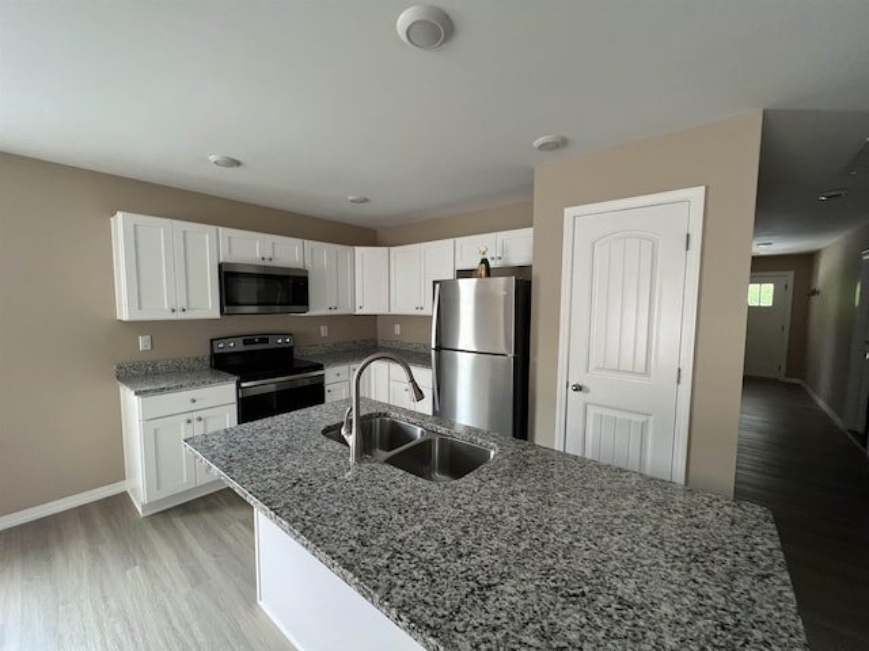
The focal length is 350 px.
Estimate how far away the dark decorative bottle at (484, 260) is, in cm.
298.6
